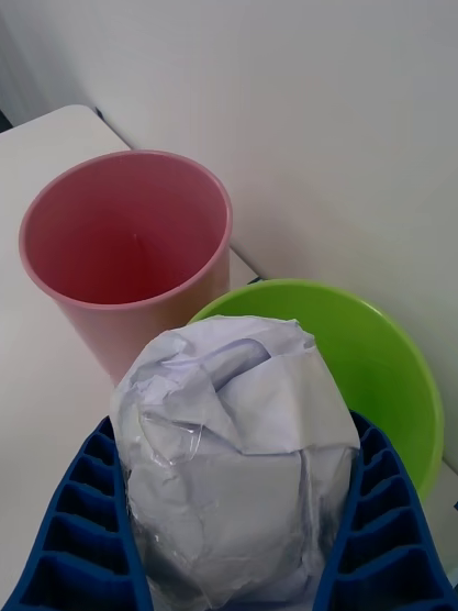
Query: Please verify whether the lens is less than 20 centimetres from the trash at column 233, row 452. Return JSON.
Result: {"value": true}
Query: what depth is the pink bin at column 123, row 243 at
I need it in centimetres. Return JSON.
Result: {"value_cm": 45.0}
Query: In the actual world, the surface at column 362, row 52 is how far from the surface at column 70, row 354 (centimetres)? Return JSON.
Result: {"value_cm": 43.3}
